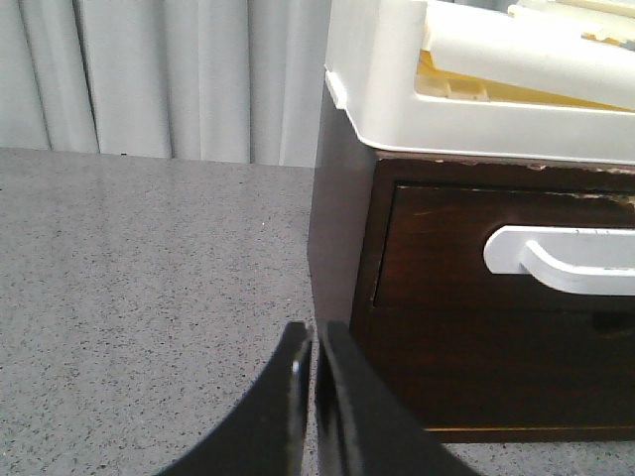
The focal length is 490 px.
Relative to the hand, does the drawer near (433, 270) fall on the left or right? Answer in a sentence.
In the photo, the drawer near (433, 270) is found to the right of the gripper.
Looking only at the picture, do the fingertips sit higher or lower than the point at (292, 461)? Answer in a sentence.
In the picture, the fingertips appear higher than the point at (292, 461).
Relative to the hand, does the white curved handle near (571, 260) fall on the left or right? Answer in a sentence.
In the photo, the white curved handle near (571, 260) is found to the right of the gripper.
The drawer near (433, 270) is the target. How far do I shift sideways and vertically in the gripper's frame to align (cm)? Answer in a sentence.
The alignment correction needed for the drawer near (433, 270) in the gripper frame is 6.9 cm right and 5.5 cm down.
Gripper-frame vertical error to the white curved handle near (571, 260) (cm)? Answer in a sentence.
The gripper's vertical error to the white curved handle near (571, 260), expressed in its own frame, is 4.8 cm down.
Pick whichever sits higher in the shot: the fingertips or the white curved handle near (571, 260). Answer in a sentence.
The white curved handle near (571, 260) is higher in the shot.
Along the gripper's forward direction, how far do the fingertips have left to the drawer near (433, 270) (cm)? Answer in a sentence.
Moving straight along its axis, the tool tip reaches the level of the drawer near (433, 270) after 15.6 cm.
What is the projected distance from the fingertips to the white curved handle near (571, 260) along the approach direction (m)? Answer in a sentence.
Counting only the direction the gripper points, the white curved handle near (571, 260) is ahead of the jaw tips by 0.153 m.
